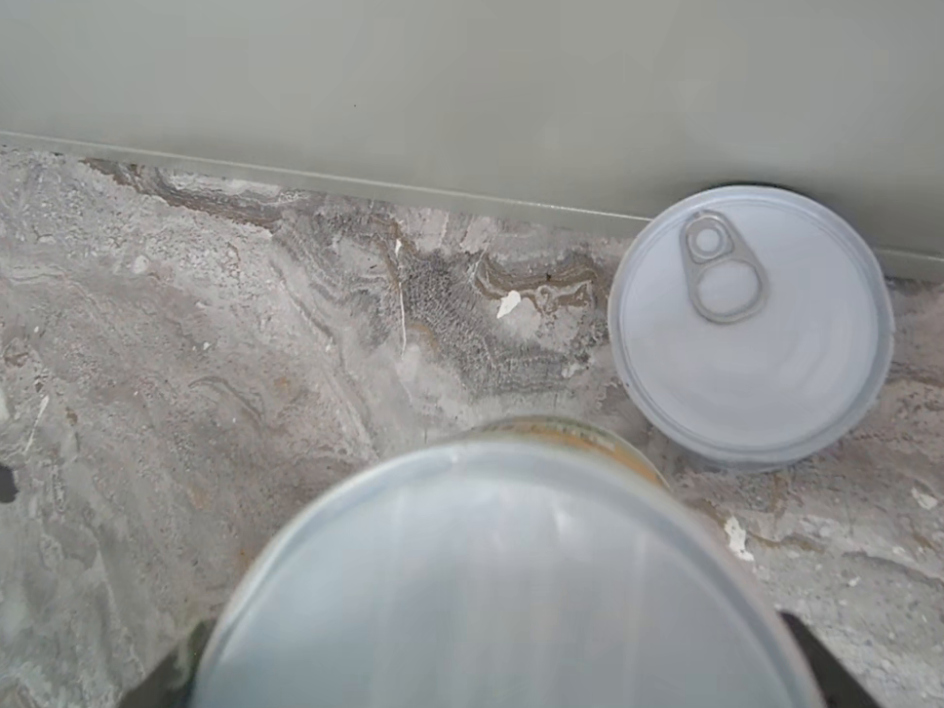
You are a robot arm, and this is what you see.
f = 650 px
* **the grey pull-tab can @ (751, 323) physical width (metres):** 0.075
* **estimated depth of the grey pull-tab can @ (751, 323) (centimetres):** 18.6
